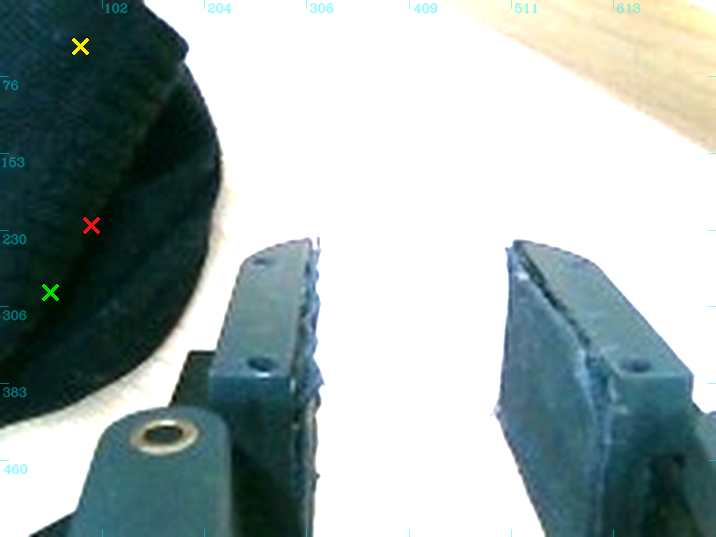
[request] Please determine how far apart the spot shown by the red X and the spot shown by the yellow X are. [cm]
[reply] 2.7 centimetres
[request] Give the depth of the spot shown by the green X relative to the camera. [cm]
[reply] 12.3 centimetres
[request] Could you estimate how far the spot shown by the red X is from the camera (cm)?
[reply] 12.6 centimetres
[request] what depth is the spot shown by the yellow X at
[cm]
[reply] 11.7 centimetres
